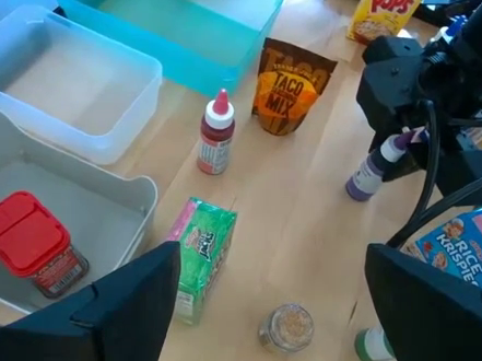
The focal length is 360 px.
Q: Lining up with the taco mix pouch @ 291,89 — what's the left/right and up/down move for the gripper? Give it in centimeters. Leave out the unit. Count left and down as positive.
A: -4.8, -3.2
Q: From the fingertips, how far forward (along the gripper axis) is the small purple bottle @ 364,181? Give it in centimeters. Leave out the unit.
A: 29.2
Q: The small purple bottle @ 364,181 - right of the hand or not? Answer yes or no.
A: Yes.
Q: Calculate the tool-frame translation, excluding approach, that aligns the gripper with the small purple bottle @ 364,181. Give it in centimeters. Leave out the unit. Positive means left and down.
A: -13.3, 6.7
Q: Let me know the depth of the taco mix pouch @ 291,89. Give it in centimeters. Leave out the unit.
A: 40.4
